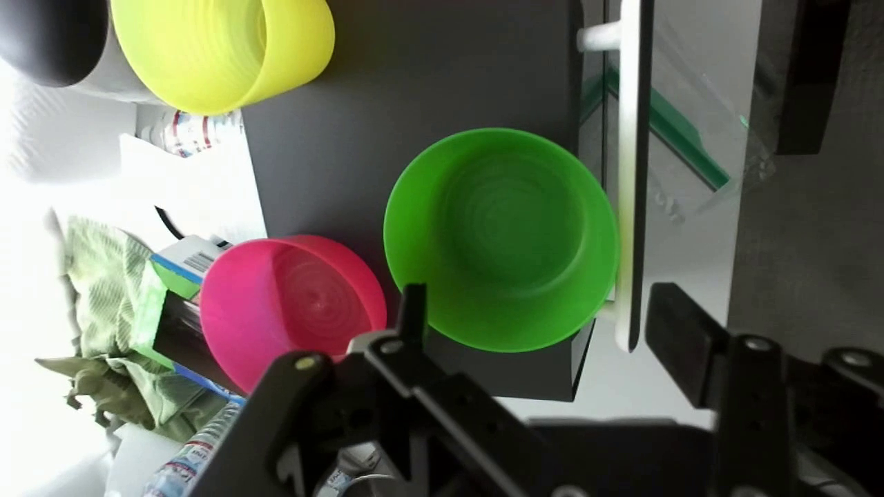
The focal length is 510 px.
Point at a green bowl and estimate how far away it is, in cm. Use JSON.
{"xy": [503, 235], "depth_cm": 30.0}
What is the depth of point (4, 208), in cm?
64.4
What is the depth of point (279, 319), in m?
0.359
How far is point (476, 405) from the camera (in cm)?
9.2
